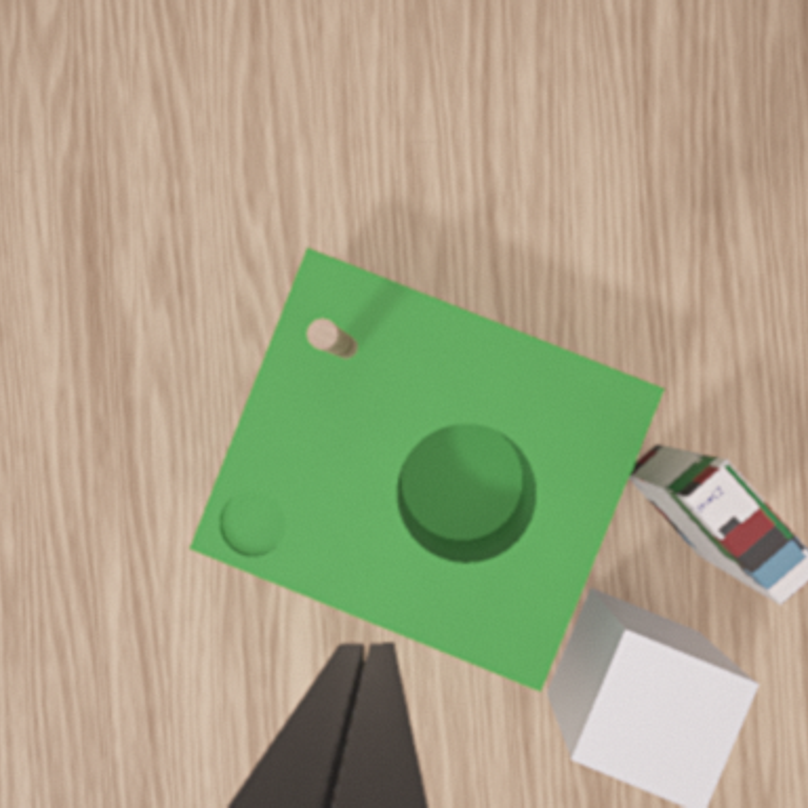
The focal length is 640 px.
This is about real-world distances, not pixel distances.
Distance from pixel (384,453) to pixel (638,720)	132 mm
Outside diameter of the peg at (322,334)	8 mm
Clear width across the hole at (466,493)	51 mm
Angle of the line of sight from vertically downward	3 deg
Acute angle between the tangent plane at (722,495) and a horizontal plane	0 deg
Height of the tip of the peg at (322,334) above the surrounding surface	50 mm
